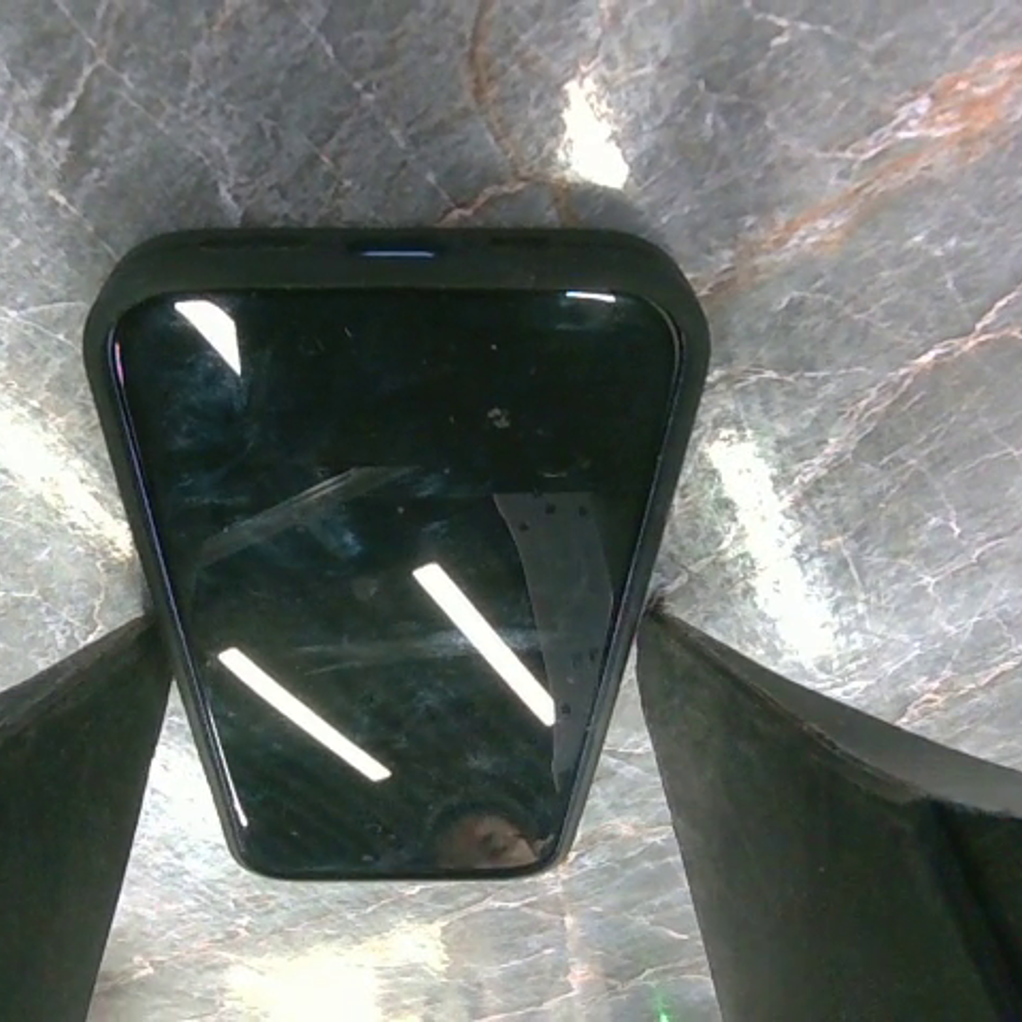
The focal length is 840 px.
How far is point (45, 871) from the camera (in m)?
0.099
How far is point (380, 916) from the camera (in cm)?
23.5
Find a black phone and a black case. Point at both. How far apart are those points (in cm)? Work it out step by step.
Black phone: pixel (399, 446), depth ~ 10.8 cm
Black case: pixel (314, 256), depth ~ 9.4 cm
Offset in the image plane ~ 2.2 cm
Depth offset = 10.8 - 9.4 = 1.4 cm
Straight-line distance = sqrt(offset in the image plane**2 + depth offset**2) = sqrt(2.2**2 + 1.4**2) = 2.6 cm
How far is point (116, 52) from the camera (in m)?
0.088
